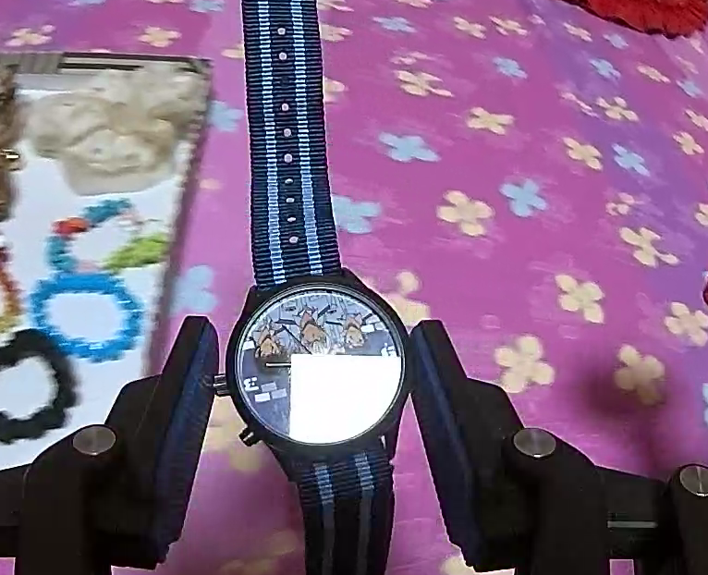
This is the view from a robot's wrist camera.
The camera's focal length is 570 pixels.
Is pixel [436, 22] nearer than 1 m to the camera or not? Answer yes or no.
yes
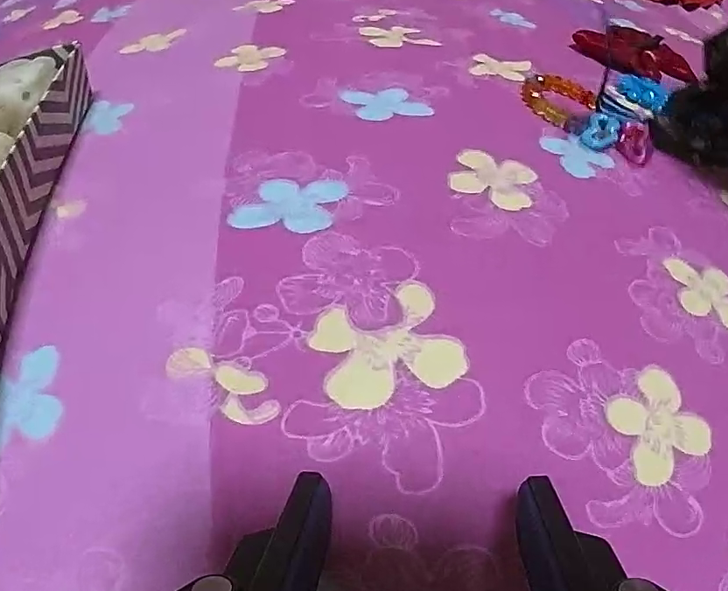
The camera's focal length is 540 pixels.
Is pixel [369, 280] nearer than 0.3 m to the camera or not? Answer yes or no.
yes
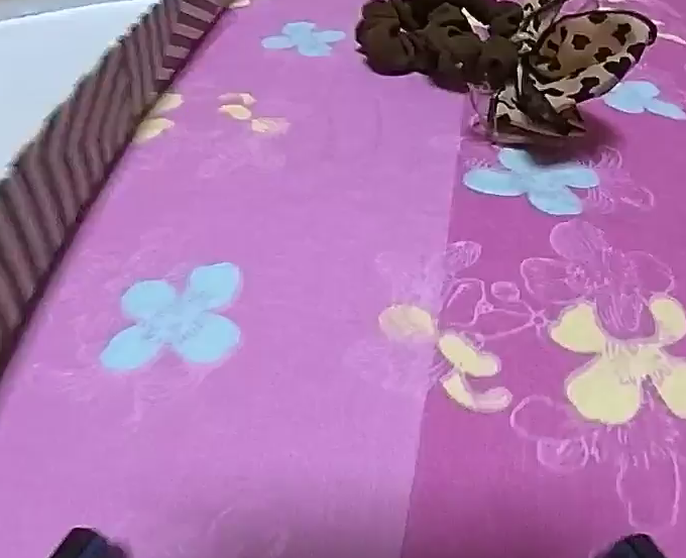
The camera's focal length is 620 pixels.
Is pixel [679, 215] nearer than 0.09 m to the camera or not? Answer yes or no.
no
